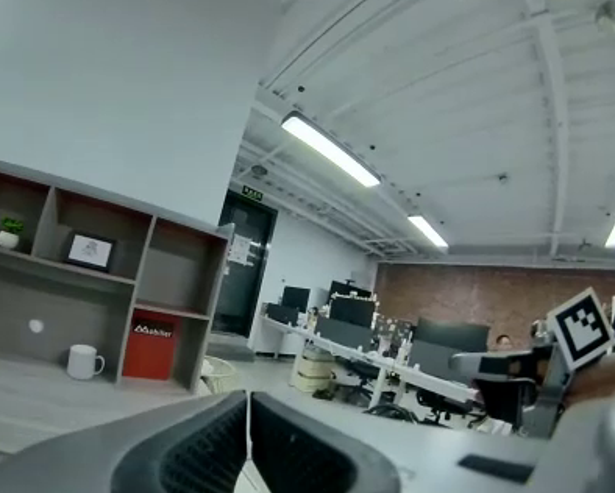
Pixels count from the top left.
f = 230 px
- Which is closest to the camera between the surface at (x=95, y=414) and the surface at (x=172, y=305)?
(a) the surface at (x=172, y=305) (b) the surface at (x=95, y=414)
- (b)
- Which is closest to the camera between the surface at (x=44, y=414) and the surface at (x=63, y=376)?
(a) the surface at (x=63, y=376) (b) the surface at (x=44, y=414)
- (b)
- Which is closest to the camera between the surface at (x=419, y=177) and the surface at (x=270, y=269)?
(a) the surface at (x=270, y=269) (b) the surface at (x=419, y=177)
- (b)
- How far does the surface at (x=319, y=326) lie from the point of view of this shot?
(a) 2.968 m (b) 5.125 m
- (a)
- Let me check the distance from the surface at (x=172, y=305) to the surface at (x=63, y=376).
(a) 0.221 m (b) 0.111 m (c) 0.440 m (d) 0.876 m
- (c)
